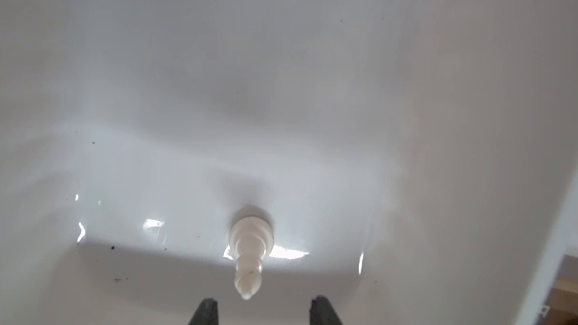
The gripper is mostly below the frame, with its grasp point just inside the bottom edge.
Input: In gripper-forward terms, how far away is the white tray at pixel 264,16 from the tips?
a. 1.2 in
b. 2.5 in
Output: b
